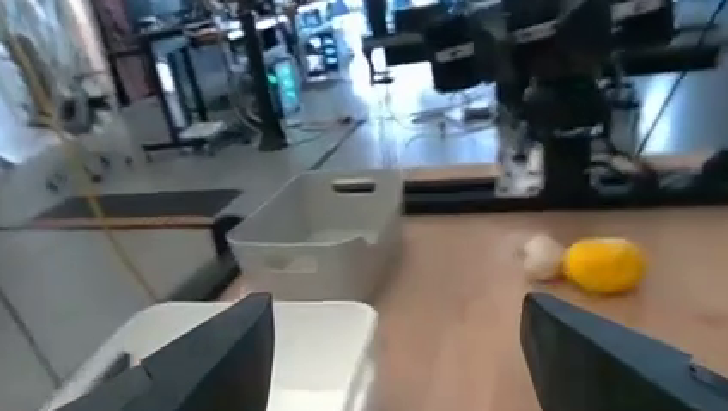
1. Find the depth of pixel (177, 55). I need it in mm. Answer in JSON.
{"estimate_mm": 4273}
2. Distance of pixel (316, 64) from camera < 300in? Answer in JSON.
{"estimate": true}
